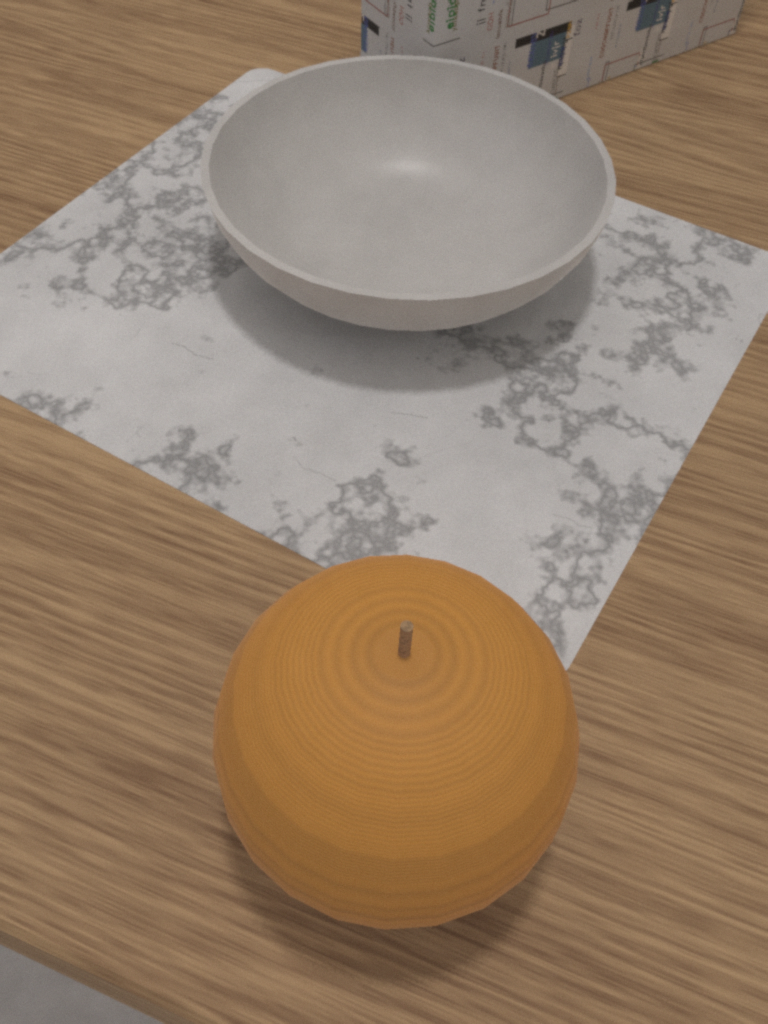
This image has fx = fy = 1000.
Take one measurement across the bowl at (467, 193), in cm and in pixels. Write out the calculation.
Physical span ≈ 14.3 cm
Opposite edges: (204, 193), (614, 193)
Span in pixels = 614 - 204 = 410 px
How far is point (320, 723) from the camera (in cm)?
19.4
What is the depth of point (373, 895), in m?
0.196
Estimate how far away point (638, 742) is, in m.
0.271
